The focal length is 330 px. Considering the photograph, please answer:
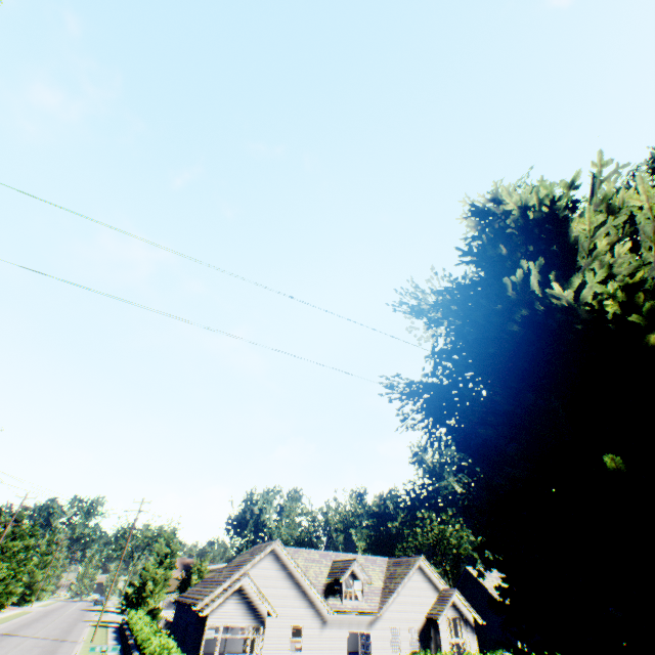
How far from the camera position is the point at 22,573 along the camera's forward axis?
50.8 meters

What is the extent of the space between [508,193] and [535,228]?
60.9 inches

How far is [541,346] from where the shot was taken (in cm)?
372

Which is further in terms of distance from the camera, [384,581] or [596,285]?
[384,581]

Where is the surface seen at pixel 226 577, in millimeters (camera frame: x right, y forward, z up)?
(-7618, 24750, -18911)

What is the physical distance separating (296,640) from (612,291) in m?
32.1

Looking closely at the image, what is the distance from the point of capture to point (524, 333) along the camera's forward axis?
12.4ft

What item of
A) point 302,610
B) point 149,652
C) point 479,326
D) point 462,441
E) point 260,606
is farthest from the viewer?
point 302,610

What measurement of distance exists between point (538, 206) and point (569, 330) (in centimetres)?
231

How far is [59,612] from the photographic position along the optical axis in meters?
55.8

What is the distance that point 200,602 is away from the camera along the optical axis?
22594 millimetres

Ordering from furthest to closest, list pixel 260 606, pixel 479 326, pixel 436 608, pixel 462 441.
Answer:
pixel 436 608 → pixel 260 606 → pixel 462 441 → pixel 479 326

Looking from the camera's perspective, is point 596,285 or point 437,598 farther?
point 437,598

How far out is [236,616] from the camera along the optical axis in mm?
22594

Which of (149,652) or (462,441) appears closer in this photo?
(462,441)

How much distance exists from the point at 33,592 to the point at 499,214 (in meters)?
101

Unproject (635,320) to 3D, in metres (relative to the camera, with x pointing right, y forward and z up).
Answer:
(2.95, 3.15, 0.06)

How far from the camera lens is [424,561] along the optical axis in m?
31.9

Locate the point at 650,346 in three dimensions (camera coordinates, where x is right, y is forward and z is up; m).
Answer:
(3.15, 3.20, -0.18)

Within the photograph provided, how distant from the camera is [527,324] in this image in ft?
12.2

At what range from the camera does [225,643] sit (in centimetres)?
2955

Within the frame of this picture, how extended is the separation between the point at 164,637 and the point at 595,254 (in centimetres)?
2992

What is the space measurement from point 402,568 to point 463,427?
30660 millimetres
